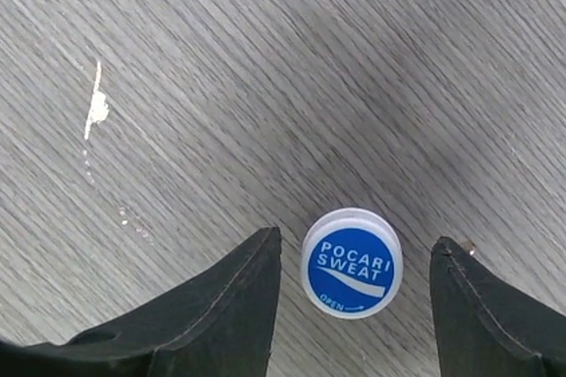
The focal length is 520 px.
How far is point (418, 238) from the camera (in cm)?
16.0
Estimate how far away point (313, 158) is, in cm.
15.8
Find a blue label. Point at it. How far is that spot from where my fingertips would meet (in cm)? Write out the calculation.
Where the fingertips would meet: pixel (352, 247), depth ≈ 14.9 cm
Blue label: pixel (350, 268), depth ≈ 14.5 cm
Forward = object depth - fingertip depth = 14.5 - 14.9 = -0.4 cm
Right of the fingertips ≈ -0.1 cm
Down from the fingertips ≈ 0.5 cm
Distance = √(forward² + right² + down²) = √((-0.4)² + (-0.1)² + 0.5²) = 0.6 cm
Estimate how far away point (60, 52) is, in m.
0.153
